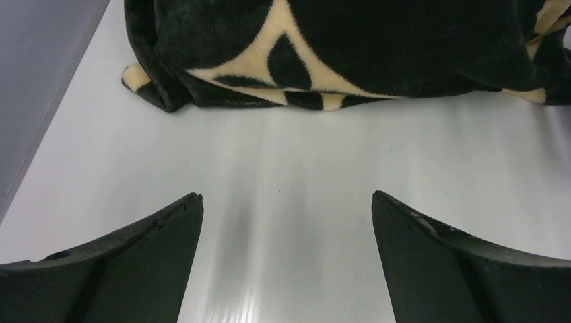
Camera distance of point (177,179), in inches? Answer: ~9.6 inches.
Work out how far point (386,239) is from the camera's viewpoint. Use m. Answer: ~0.127 meters.
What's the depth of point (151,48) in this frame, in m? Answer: ~0.253 meters.
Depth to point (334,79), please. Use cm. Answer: ~21.1 centimeters.
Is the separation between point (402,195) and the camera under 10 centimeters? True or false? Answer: False.
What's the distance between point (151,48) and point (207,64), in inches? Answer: ~2.8 inches.
